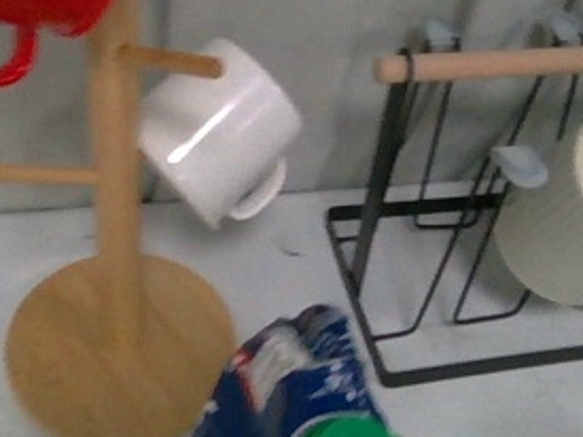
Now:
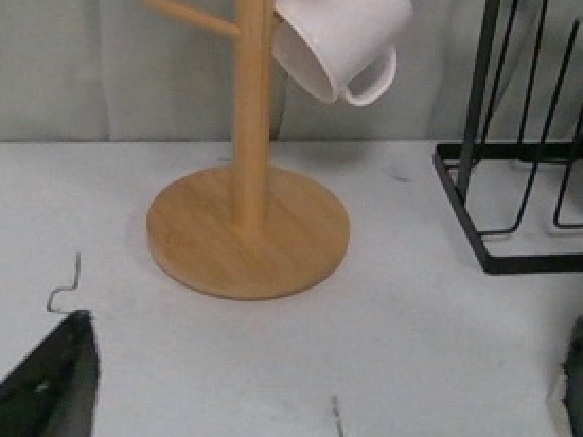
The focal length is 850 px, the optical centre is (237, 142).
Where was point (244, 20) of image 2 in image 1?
[104, 169]
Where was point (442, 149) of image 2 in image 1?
[335, 213]
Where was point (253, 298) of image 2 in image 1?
out of view
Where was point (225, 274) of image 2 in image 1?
[96, 426]
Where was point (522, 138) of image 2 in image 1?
[420, 199]
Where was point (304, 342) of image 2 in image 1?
out of view
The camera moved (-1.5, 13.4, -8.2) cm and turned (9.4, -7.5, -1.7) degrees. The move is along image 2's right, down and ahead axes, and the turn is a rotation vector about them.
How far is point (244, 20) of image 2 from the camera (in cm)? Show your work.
Same point in image 1: (104, 169)
Lens distortion: small
Without the rotation = (104, 169) rotated by (-9.4, 7.5, 1.7) degrees = (212, 307)
Parallax in y = 307 - 20 = 287 px
Pixels from centre = 307 - 142 = 165 px
Depth = (focal length · move down - pixels from centre · move ahead) / parallax = (850 · 13.4 - 165 · (-8.2)) / 287 = (11390 - (-1353)) / 287 = 12743 / 287 = 44.4 cm
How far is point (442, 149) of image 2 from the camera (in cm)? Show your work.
Same point in image 1: (335, 213)
Lens distortion: small
Without the rotation = (335, 213) rotated by (-9.4, 7.5, 1.7) degrees = (450, 365)
Parallax in y = 365 - 149 = 216 px
Pixels from centre = 365 - 142 = 223 px
Depth = (focal length · move down - pixels from centre · move ahead) / parallax = (850 · 13.4 - 223 · (-8.2)) / 216 = (11390 - (-1828.6)) / 216 = 13218.6 / 216 = 61.2 cm
